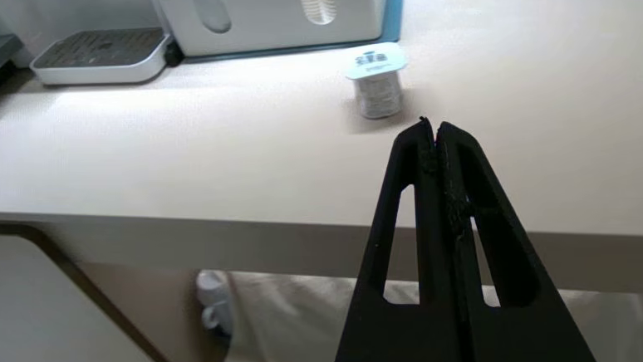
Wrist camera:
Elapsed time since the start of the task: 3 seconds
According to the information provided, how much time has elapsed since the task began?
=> The elapsed time is 3 seconds.
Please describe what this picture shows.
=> A black gripper is positioned over a pale countertop that holds a small lidded container, a white holder and a tray with a dark grated surface.
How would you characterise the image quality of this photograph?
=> The image is somewhat soft and low in resolution, with bright light reflecting off the pale surface.
The point at (246, 333) or the point at (474, 27), which one's closer?
=> the point at (474, 27)
Measured from the camera, is the point at (260, 315) farther than the point at (406, 266)?
=> yes
Tell me how far into the scene the cup at (375, 81) sits, measured from the camera. (in centimeters)
=> 55.8 centimeters
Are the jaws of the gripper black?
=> Yes, they are black.
I'm trying to tell which is farther from the camera, the point at (518, 96) or the point at (365, 45).
=> the point at (365, 45)
